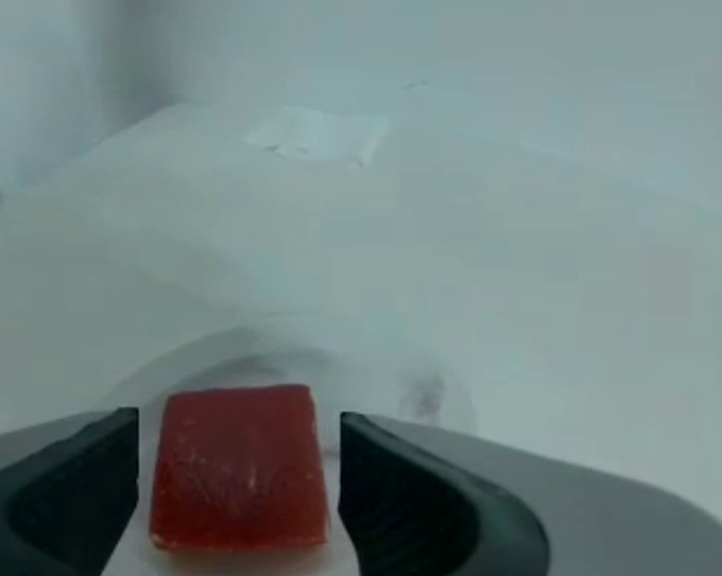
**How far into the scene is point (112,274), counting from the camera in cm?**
Estimated at 20 centimetres.

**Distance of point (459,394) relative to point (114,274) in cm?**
I'd say 23 centimetres.

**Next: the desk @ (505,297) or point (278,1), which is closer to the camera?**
Pretty sure it's the desk @ (505,297).

